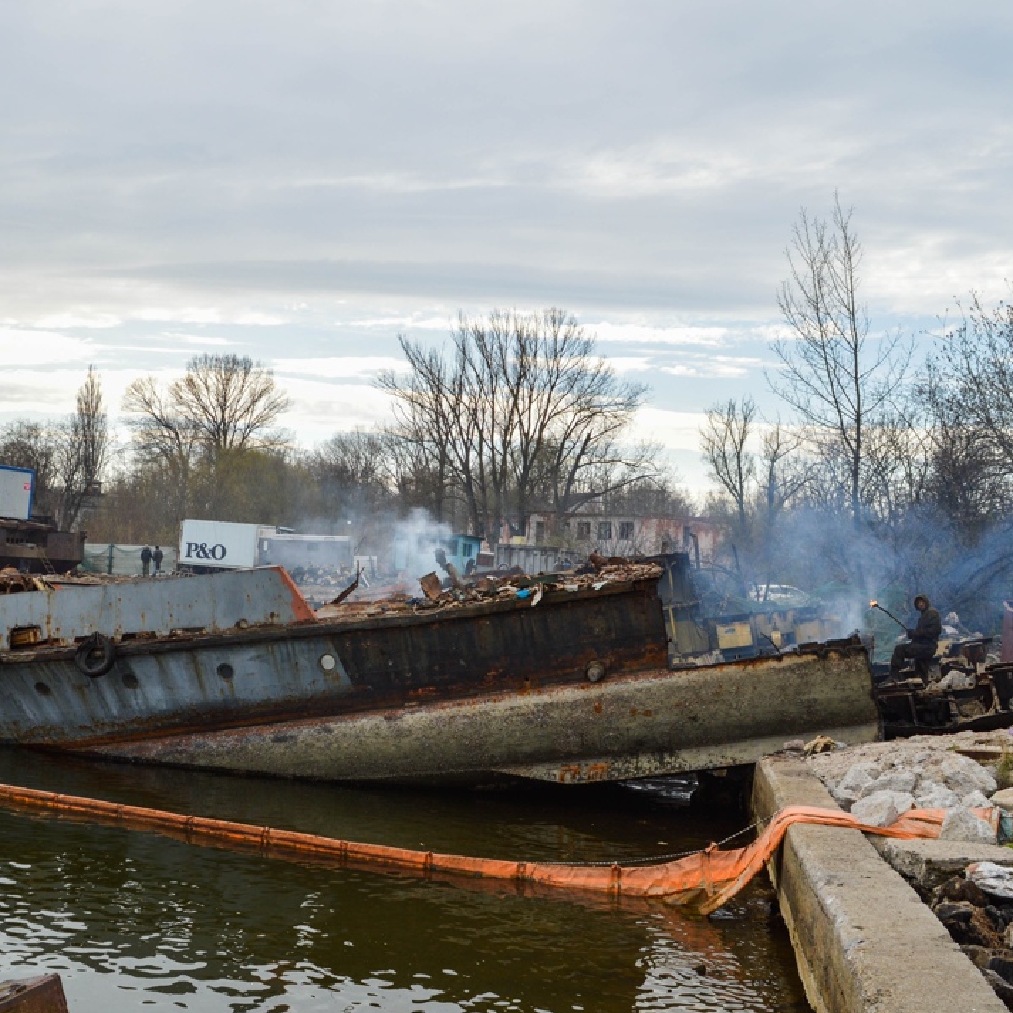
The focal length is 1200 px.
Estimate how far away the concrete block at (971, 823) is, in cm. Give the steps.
Endpoints: (941, 826), (996, 831)
Physical size ≈ 31.4 cm
Apparent size = sqrt((996 - 941)^2 + (831 - 826)^2) = 55 px
Distance from the camera = focal length * physical size / apparent size = 1200 * 31.4 / 55 = 685.1 cm
